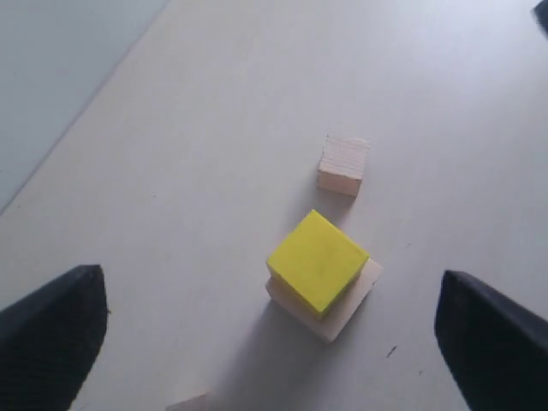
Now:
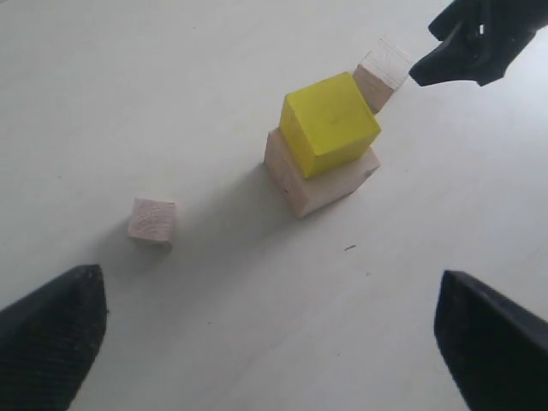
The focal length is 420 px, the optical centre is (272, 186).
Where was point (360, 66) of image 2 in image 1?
[320, 171]
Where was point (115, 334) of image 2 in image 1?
out of view
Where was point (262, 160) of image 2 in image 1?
[270, 298]
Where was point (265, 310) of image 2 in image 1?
out of view
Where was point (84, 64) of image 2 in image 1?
hidden
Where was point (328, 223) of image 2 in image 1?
[359, 334]
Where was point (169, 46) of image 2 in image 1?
[138, 224]
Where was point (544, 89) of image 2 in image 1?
[498, 105]
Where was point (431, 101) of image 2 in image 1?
[400, 165]
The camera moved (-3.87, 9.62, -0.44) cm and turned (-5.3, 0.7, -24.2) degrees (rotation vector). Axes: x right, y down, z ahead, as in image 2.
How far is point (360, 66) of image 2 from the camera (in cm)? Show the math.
In image 1: (320, 171)
Lens distortion: small
With the camera's turn undone = (320, 171) rotated by (5.3, -0.7, 24.2) degrees = (325, 153)
Disparity in y = 153 − 66 = 87 px
Pixels from centre = 153 − 186 = -33 px
Depth = (focal length × move down − pixels from centre × move ahead) ÷ disparity = (420 × 9.62 − (-33) × (-0.44)) ÷ 87 = (4040.4 − 14.52) ÷ 87 = 4025.88 ÷ 87 = 46.3 cm
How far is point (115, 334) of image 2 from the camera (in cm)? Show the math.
In image 1: out of view, so can't triangulate
Depth by eye ≈ 40.6 cm
